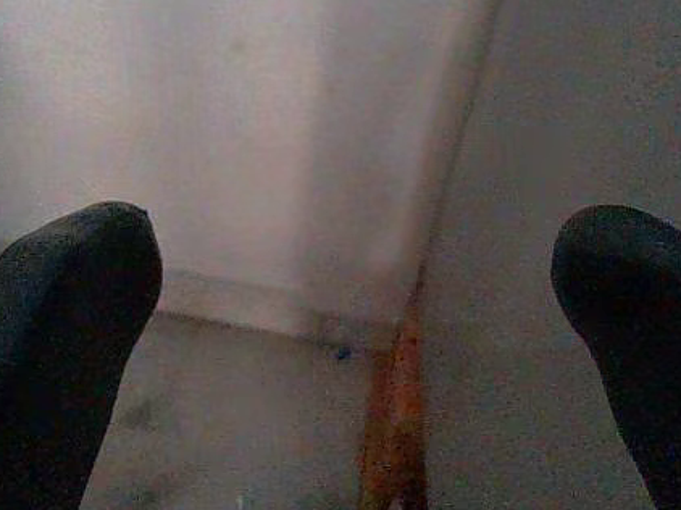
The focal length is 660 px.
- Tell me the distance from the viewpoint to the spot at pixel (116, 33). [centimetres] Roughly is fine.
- 58 cm.
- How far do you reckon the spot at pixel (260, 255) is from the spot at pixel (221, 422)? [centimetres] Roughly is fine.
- The distance is about 22 cm.
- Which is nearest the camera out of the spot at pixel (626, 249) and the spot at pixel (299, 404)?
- The spot at pixel (626, 249) sits closer.
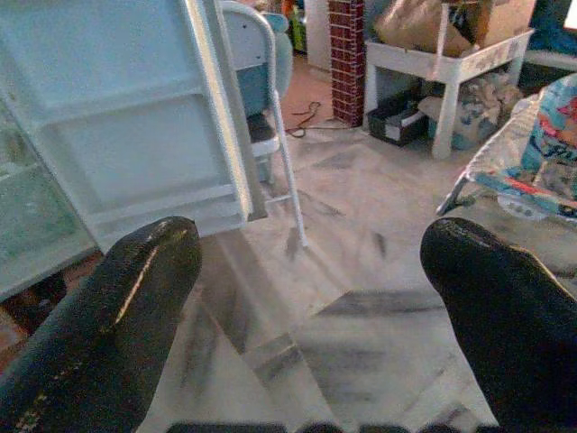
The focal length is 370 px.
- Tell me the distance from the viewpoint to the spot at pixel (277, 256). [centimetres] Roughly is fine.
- 118 cm.
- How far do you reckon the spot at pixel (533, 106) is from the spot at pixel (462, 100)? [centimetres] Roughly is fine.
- The distance is about 28 cm.
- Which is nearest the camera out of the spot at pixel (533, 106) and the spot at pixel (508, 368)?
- The spot at pixel (508, 368) sits closer.
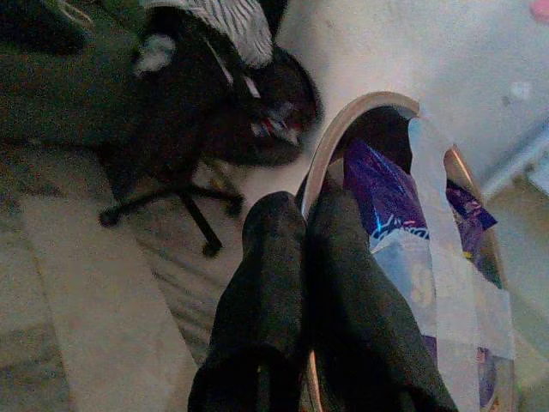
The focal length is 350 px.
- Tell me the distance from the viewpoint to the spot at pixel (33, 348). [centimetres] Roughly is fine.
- 74 cm.
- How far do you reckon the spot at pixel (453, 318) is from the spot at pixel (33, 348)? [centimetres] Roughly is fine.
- The distance is about 89 cm.
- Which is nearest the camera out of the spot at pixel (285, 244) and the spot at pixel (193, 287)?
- The spot at pixel (285, 244) sits closer.
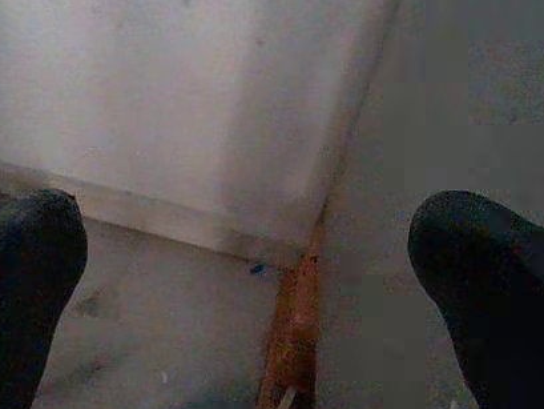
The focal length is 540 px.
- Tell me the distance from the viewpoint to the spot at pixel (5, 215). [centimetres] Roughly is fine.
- 8 cm.
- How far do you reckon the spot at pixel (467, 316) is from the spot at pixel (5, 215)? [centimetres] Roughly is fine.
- The distance is about 8 cm.
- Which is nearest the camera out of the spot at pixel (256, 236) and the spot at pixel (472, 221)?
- The spot at pixel (472, 221) sits closer.
